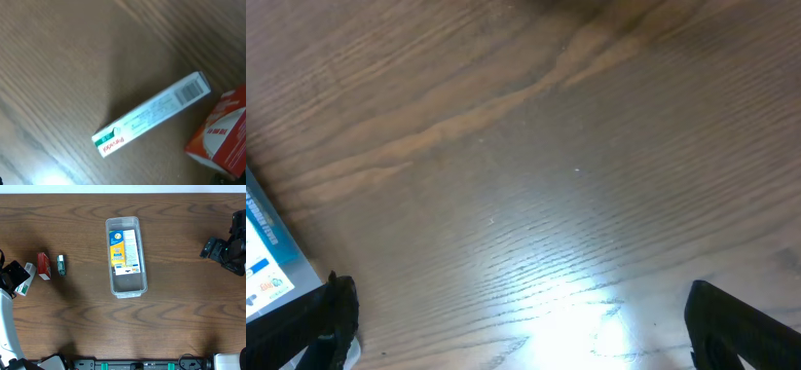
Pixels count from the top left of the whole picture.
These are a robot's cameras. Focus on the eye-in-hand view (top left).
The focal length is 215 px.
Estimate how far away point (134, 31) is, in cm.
26.2
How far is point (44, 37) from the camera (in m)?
0.265
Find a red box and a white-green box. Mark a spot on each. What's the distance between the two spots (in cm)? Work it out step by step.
Red box: pixel (239, 125), depth: about 17.8 cm
White-green box: pixel (152, 114), depth: about 20.2 cm
Offset in the image plane: about 6.8 cm
Depth offset = 20.2 - 17.8 = 2.4 cm
Straight-line distance = sqrt(offset in the image plane^2 + depth offset^2) = sqrt(6.8^2 + 2.4^2) = 7.2 cm
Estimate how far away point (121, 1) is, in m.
0.266
